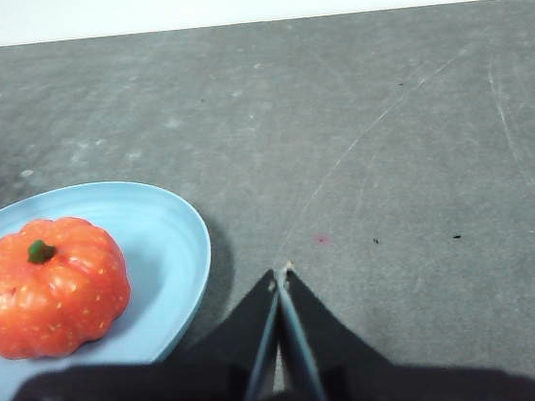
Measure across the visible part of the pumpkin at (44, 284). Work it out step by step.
Physical size ≈ 7.5 cm
Edges: (17, 232), (77, 348)
Size in the image = √((77 − 17)² + (348 − 232)²) = 131 px
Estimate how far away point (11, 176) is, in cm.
40.8
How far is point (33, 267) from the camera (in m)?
0.224
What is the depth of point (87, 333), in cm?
23.0
